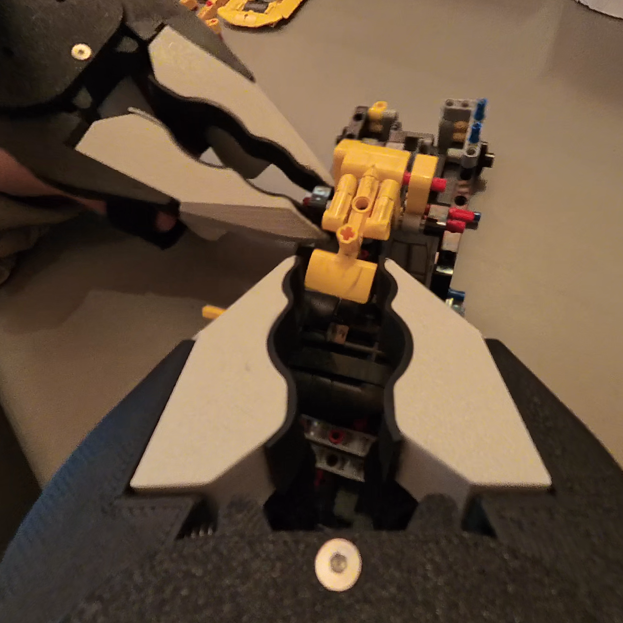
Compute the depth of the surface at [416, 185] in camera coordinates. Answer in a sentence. The surface at [416, 185] is at a depth of 5.5 inches.
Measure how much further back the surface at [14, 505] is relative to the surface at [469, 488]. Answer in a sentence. The distance from the camera to the surface at [14, 505] exceeds that to the surface at [469, 488] by 4.9 inches.
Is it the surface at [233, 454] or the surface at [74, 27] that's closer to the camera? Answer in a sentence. In the depth comparison of the surface at [233, 454] and the surface at [74, 27], the closer one is the surface at [233, 454].
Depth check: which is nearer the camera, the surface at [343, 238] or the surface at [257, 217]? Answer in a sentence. When the surface at [343, 238] and the surface at [257, 217] are compared by distance to the camera, the closer is the surface at [343, 238].
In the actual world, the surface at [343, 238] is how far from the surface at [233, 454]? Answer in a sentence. The distance from the surface at [343, 238] to the surface at [233, 454] is 3.4 inches.
